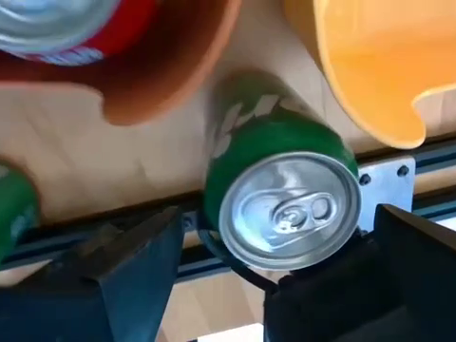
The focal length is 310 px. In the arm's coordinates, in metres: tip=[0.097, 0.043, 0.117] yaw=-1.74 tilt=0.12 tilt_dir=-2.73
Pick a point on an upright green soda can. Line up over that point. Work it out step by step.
Upright green soda can: at (281, 205)
Where the gripper would land: (257, 119)
Error right in the picture ~ 0.001 m
Error up in the picture ~ 0.002 m
Picture right, in the arm's axes = (cos(yaw), sin(yaw)) = (cos(-1.74), sin(-1.74)) = (-0.168, -0.986)
Picture up, in the arm's axes = (-sin(yaw), cos(yaw)) = (0.986, -0.168)
Move = error right * picture right + error up * picture up = 0.001 * (-0.168, -0.986) + 0.002 * (0.986, -0.168) = (0.002, -0.001) m
New position = tip + move = (0.097, 0.043) + (0.002, -0.001) = (0.099, 0.042) m
Length of the move = sqrt(0.002**2 + (-0.001)**2) = 0.002 m
Lined up before moving (within 0.02 m)? 0.002 < 0.02, so yes
